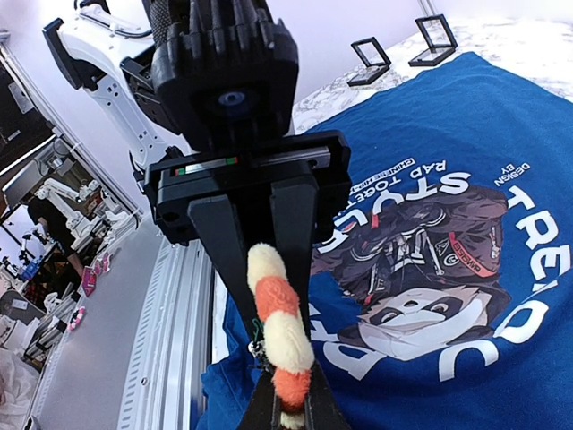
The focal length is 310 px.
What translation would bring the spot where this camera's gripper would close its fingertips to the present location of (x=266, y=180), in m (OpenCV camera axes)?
(-0.010, -0.067, 0.038)

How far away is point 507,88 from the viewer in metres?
0.281

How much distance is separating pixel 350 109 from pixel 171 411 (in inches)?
19.44

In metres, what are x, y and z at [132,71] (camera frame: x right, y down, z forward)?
(-0.129, -0.119, 0.214)

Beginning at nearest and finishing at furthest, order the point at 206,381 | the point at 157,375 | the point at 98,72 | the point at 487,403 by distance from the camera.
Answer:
the point at 487,403 < the point at 206,381 < the point at 157,375 < the point at 98,72

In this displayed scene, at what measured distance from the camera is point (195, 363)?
0.281m

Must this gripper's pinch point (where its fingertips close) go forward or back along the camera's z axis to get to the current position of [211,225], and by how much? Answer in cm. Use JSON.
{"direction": "forward", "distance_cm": 2.9}

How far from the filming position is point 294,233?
0.410ft

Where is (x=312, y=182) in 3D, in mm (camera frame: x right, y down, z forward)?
(10, -13, 129)

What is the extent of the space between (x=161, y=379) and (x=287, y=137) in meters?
0.298

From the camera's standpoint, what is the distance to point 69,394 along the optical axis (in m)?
0.365

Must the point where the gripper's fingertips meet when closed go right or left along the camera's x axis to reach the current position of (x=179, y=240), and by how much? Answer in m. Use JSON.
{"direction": "left", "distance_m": 0.062}

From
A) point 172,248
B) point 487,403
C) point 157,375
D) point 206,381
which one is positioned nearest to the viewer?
point 487,403

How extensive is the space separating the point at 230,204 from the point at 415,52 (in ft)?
2.014

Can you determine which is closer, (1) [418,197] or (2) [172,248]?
(1) [418,197]

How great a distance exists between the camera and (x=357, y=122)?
432mm

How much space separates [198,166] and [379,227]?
17.4 cm

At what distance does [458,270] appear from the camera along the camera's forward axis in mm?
183

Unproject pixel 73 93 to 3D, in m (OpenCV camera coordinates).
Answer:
(-0.581, -0.326, 0.644)

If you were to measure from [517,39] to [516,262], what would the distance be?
1.463 ft

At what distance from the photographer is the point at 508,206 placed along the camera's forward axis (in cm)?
18.8

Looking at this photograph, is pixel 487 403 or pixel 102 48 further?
pixel 102 48

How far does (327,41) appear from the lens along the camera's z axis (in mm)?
693

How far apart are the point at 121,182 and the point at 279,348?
2.854ft

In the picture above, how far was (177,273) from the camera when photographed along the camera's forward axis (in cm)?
44.8

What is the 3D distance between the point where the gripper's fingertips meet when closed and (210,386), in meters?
0.146

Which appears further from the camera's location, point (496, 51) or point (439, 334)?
point (496, 51)
